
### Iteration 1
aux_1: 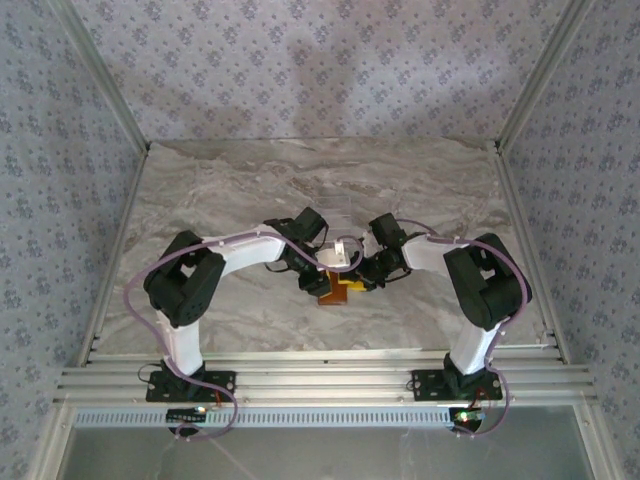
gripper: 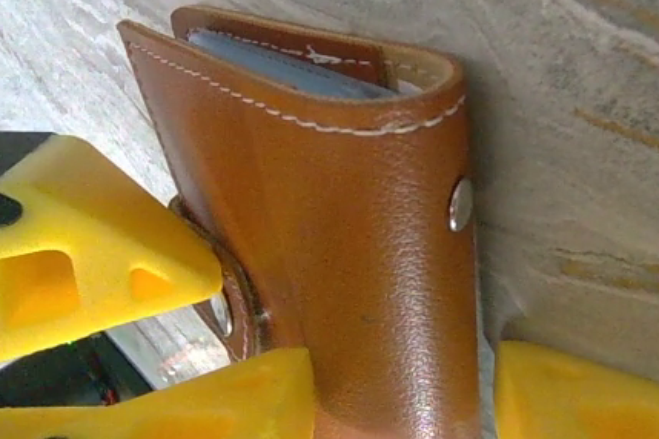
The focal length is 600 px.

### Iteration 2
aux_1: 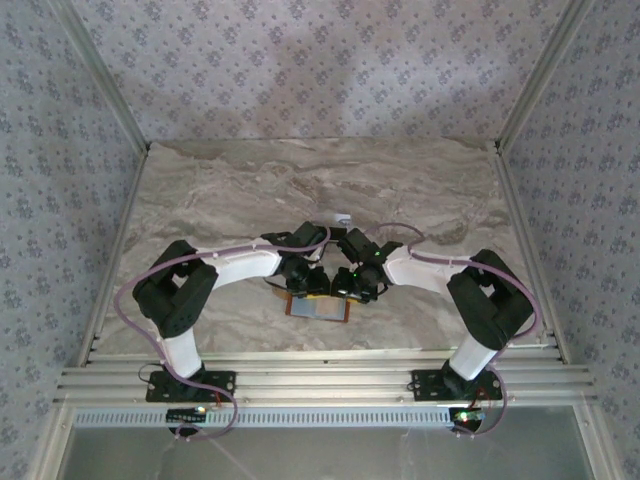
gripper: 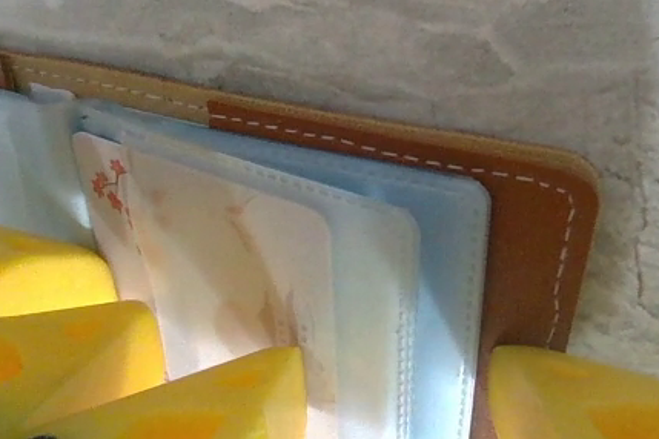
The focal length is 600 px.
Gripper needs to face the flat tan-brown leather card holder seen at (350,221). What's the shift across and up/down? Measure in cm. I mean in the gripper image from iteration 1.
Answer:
0.7 cm left and 3.3 cm up.
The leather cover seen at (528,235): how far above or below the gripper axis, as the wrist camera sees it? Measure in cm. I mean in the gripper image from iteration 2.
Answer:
2.7 cm up.
